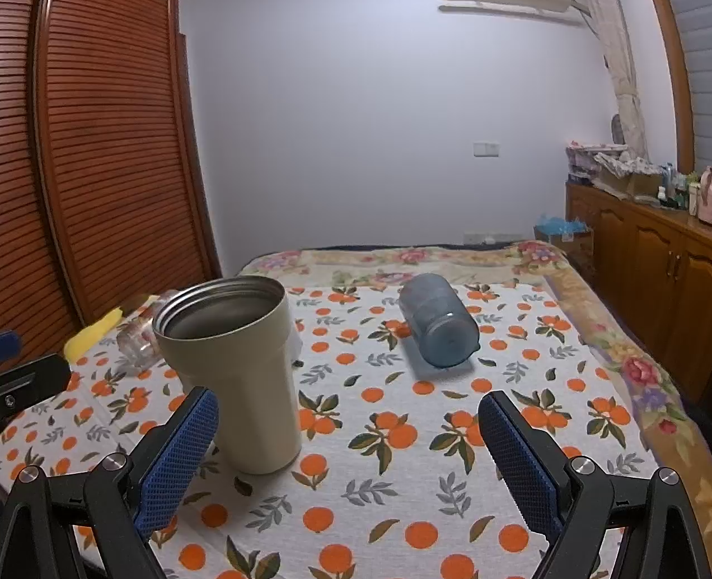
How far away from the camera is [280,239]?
2.398 m

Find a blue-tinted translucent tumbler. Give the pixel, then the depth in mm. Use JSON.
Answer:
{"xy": [439, 318], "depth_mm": 319}

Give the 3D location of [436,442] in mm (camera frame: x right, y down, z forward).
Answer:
(64, 120, 247)

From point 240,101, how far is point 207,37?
0.618 metres

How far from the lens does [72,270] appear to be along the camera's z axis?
0.698 meters

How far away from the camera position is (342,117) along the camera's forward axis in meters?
2.002

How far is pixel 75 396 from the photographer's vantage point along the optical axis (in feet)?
1.004

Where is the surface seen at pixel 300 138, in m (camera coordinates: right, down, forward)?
(-0.356, -0.992, 2.088)

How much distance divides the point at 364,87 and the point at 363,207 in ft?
2.632

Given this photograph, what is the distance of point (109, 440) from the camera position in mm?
249

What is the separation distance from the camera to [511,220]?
6.961 feet

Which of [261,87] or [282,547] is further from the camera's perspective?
[261,87]

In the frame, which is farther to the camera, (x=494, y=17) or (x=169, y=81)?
(x=494, y=17)

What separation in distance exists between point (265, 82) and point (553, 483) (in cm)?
244.5

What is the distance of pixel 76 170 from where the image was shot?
688 mm

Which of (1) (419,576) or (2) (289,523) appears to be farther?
(2) (289,523)

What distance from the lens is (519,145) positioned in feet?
6.283

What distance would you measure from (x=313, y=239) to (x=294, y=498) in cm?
223.0
